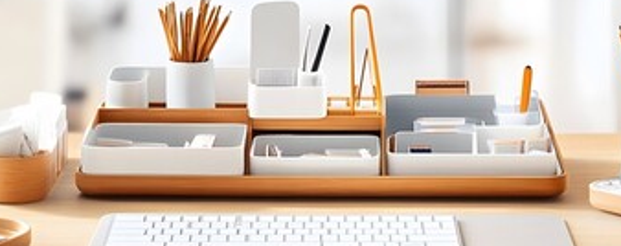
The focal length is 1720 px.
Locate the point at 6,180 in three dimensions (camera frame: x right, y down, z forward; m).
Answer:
(-0.36, 0.07, 2.06)

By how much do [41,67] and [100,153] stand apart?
84.0 inches

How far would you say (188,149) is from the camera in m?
2.09

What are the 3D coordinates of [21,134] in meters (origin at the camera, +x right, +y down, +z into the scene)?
(-0.35, 0.01, 2.07)

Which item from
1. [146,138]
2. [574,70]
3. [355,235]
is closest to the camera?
[355,235]

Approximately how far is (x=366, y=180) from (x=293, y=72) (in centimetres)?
25

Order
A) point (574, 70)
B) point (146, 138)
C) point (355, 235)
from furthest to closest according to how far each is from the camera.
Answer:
point (574, 70) > point (146, 138) > point (355, 235)

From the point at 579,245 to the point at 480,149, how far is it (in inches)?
13.2

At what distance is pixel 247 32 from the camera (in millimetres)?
4193

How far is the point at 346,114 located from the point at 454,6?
1.99m

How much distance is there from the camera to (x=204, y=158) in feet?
6.87

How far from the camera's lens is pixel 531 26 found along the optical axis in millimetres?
4250

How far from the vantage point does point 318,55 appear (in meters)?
2.30

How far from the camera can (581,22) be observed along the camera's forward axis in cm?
419

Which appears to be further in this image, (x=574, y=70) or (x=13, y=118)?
(x=574, y=70)

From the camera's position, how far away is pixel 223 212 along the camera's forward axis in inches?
79.7

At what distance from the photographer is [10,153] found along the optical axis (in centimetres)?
206

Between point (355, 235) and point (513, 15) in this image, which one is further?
point (513, 15)

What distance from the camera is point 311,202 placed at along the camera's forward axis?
81.8 inches

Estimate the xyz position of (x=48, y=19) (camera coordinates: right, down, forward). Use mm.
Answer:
(-641, -254, 4234)

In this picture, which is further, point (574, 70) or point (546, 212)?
point (574, 70)

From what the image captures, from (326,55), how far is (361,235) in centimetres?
234

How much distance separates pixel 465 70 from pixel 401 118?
197 centimetres
